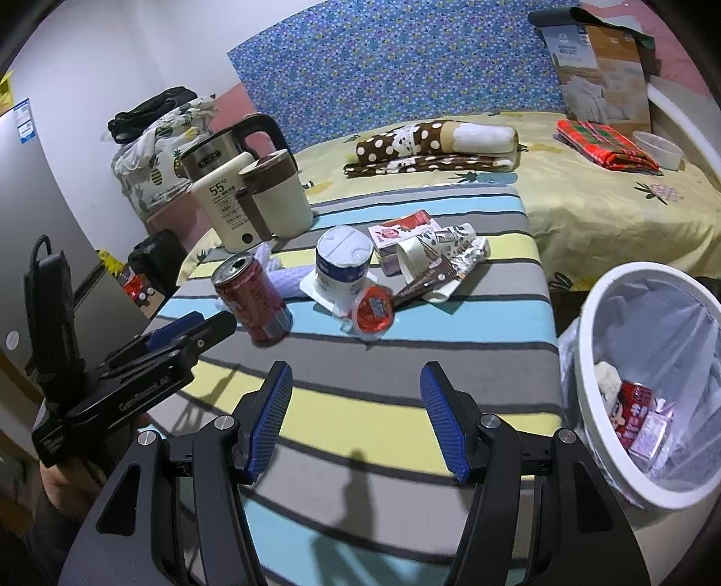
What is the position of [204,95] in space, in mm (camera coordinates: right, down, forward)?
(-833, -1149, 1074)

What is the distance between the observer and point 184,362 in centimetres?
12.9

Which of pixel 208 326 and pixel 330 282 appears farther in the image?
pixel 330 282

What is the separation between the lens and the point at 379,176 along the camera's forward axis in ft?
2.422

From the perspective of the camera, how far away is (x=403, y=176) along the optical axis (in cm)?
69.3

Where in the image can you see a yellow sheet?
(586, 216)

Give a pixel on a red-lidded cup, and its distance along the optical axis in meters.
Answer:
(373, 309), 0.235 meters

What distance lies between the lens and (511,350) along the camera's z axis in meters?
0.182

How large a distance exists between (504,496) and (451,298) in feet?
0.682

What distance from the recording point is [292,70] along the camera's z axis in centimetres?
107.5

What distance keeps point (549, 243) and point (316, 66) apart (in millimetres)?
1375

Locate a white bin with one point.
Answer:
[639,270]

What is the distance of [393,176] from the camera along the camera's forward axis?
71.4 cm

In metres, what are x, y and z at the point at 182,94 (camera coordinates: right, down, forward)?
(-0.814, -0.982, 0.865)

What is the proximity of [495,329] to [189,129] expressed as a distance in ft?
4.416

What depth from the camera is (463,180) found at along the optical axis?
0.572 metres

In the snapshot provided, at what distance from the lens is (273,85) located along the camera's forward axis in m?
1.157

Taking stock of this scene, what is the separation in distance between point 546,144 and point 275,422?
3.308ft

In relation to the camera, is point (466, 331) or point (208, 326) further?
point (466, 331)

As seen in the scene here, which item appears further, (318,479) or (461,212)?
(461,212)
